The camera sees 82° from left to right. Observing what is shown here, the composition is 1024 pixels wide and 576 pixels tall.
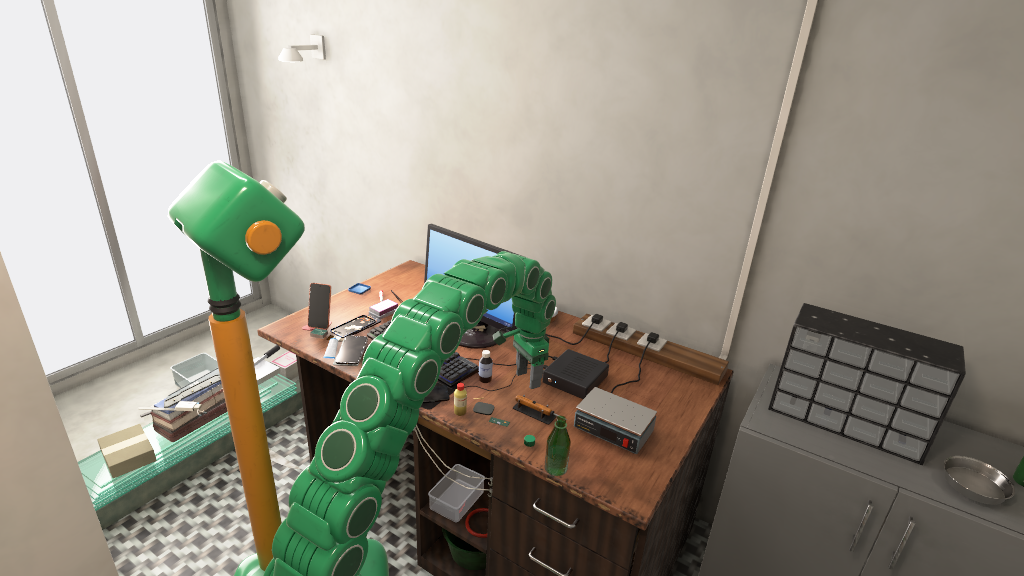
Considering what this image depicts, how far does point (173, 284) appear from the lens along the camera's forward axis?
3114 mm

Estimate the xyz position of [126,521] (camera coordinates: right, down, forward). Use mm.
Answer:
(-1480, 896, 2253)

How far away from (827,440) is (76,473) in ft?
6.782

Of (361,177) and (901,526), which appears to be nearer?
(901,526)

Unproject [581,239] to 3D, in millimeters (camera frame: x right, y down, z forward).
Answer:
(266, -186, 2248)

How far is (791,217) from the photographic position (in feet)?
5.926

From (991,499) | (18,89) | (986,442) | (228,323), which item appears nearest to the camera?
(228,323)

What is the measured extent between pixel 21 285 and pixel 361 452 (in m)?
2.495

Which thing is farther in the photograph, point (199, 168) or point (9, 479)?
point (199, 168)

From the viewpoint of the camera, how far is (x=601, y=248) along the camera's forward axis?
2.213m

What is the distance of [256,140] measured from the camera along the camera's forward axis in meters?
3.150

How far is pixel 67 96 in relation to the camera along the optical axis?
2.484 m

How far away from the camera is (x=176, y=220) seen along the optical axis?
81.9cm

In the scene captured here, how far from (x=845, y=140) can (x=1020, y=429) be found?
961 millimetres

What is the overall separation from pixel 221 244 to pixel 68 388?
8.820ft

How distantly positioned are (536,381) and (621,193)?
88.8cm

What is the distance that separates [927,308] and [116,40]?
10.744 ft

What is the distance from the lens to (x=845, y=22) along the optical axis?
5.127 feet

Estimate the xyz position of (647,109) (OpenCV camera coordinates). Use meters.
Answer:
(0.447, -0.588, 1.935)

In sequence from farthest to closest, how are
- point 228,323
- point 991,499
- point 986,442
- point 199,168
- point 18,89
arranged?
point 199,168, point 18,89, point 986,442, point 991,499, point 228,323

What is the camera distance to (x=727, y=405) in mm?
2152

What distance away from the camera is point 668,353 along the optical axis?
2.046 metres

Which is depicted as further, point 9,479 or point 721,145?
point 721,145
